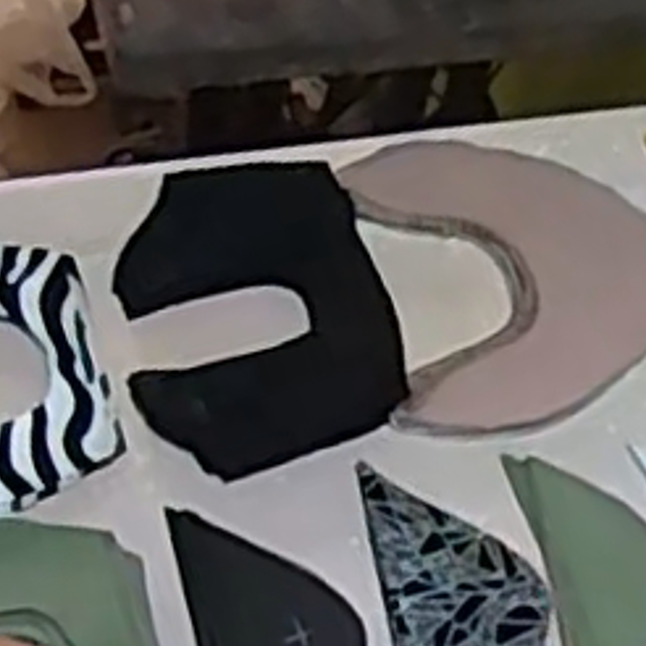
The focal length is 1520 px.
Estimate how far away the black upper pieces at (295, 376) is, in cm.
74.3
